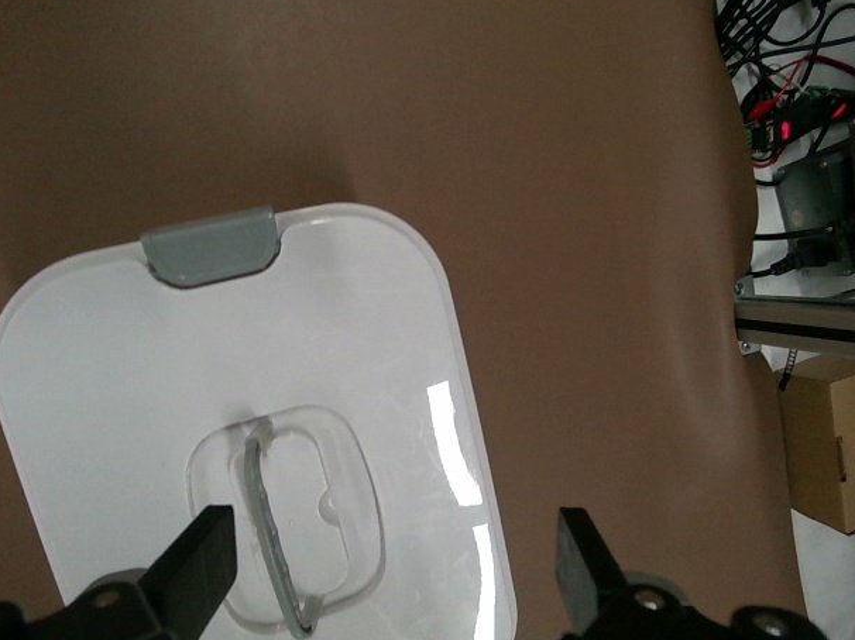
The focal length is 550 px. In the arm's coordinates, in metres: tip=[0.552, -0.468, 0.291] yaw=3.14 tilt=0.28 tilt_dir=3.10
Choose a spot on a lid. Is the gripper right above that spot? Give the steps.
Lid: at (295, 394)
Spot straight below the gripper: (339, 419)
Error right in the image ≈ -0.023 m
Error up in the image ≈ 0.016 m
Image right, in the arm's axes = (cos(yaw), sin(yaw)) = (cos(3.14), sin(3.14)) = (-1.000, 0.002)
Image up, in the arm's axes = (-sin(yaw), cos(yaw)) = (-0.002, -1.000)
Move = error right × image right + error up × image up = -0.023 × (-1.000, 0.002) + 0.016 × (-0.002, -1.000) = (0.023, -0.016) m
Goal = tip + move = (0.552, -0.468) + (0.023, -0.016) = (0.575, -0.484) m
Length of the move = √(0.023² + (-0.016)²) = 0.028 m
Lined up (within 0.02 m)? 0.028 ≥ 0.02, so no
